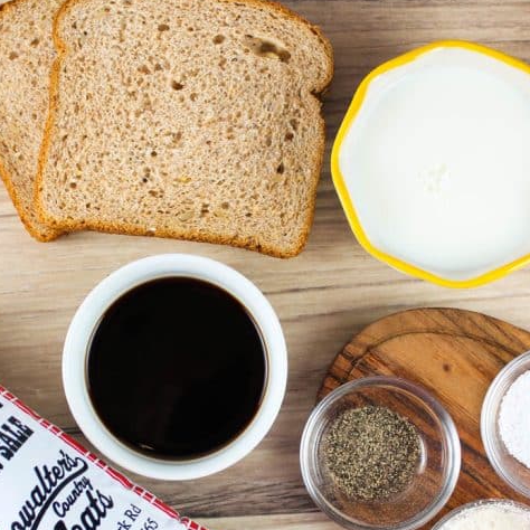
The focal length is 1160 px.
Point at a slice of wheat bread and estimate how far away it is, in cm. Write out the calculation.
Location: (183, 116)
Opposite edges: (50, 91), (323, 145)
Size in the image = sqrt((323 - 50)^2 + (145 - 91)^2) = 278 px
Actual size ≈ 11.5 cm
Depth = focal length * actual size / size in the image = 1160 * 11.5 / 278 = 48.0 cm
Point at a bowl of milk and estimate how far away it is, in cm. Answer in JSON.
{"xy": [455, 162], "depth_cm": 47.5}
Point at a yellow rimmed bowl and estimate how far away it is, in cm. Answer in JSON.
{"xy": [365, 148], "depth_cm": 47.8}
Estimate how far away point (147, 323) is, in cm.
47.1
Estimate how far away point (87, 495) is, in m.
0.438
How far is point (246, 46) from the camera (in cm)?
48.1
